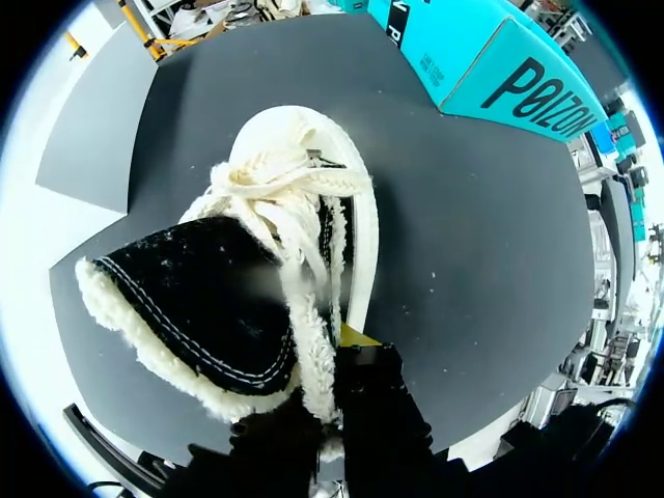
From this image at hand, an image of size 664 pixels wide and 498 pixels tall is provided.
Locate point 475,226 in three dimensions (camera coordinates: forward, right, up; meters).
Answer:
(0.186, 0.142, 0.020)

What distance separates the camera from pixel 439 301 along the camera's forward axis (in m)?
0.177

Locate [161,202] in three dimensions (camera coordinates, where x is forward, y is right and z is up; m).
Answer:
(0.171, -0.177, 0.045)

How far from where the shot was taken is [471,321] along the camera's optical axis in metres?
0.176

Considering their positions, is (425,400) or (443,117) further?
(443,117)

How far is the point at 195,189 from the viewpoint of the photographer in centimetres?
17.5

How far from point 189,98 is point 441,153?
0.307 meters

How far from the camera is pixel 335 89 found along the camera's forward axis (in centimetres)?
19.1

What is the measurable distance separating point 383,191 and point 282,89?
0.157 m

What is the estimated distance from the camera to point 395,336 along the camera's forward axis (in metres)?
0.172

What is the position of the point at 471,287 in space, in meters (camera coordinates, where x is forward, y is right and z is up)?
(0.179, 0.134, -0.040)

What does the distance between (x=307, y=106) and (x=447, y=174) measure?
0.514ft

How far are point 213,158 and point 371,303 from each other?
200mm

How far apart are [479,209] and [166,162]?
13.34 inches

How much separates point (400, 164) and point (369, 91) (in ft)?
0.314

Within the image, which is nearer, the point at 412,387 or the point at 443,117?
the point at 412,387

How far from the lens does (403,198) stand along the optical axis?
18.4cm

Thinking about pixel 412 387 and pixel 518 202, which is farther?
pixel 518 202

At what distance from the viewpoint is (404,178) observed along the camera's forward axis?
0.186 m

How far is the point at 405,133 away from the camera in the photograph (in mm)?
191

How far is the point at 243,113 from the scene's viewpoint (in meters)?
0.184
